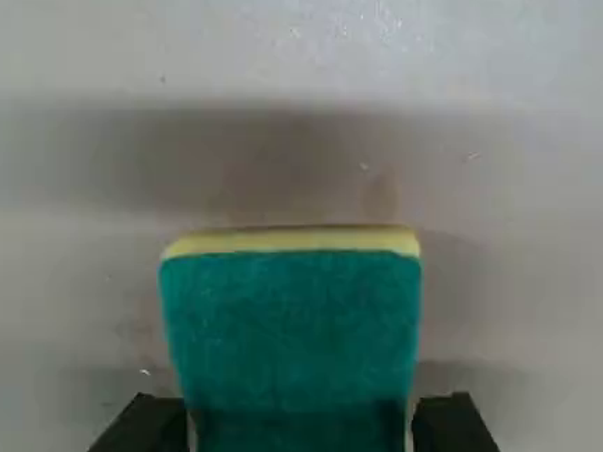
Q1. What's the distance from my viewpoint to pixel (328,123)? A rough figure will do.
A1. That's 6 in.

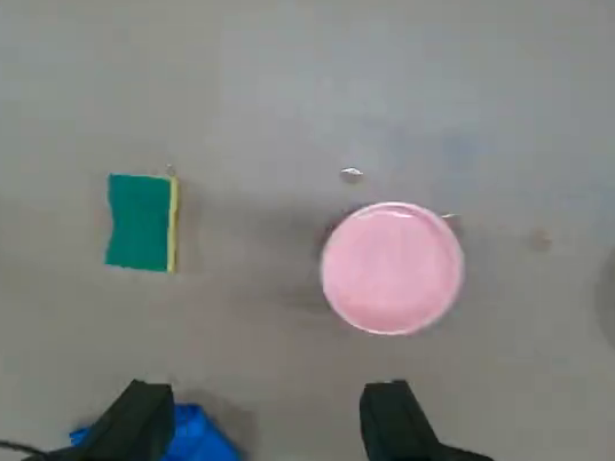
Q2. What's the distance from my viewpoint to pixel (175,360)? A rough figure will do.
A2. That's 21 in.

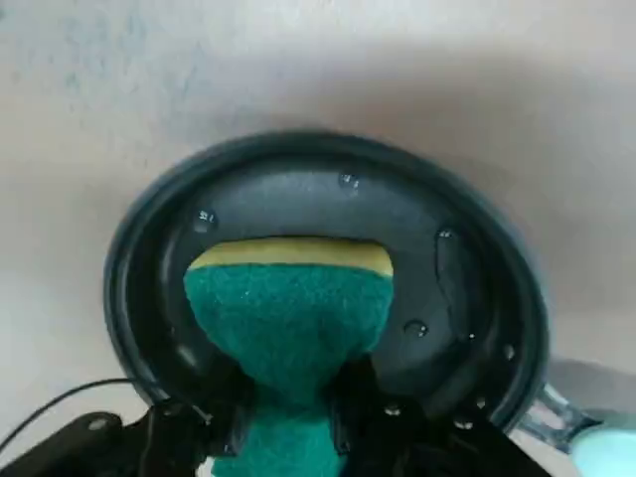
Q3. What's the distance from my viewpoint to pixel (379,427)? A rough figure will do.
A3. That's 4 in.

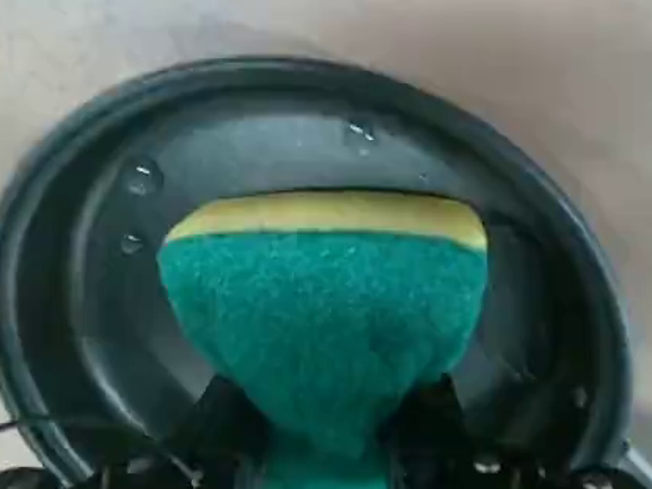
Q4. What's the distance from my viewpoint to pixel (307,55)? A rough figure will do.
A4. That's 6 in.

